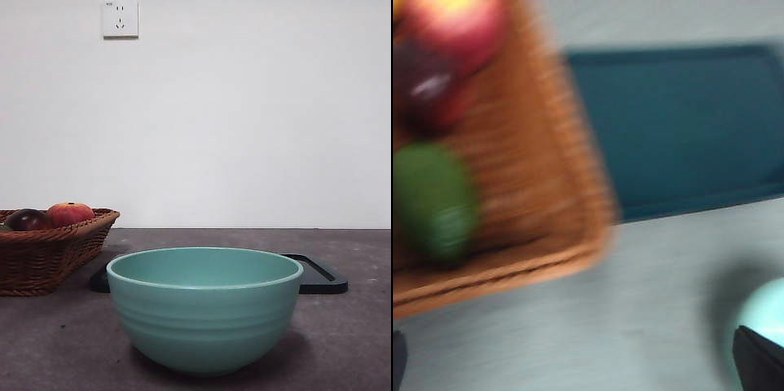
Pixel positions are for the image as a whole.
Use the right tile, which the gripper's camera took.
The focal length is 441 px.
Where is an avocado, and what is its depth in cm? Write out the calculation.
Position in the image: (433, 200)
Opposite edges: (408, 145), (460, 255)
Apparent size = √((460 − 408)² + (255 − 145)²) = 122 px
Real size ≈ 7.8 cm
Depth = focal length × real size / apparent size = 441 × 7.8 / 122 = 28.2 cm
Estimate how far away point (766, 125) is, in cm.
41.0
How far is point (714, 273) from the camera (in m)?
0.36
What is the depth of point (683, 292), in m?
0.35
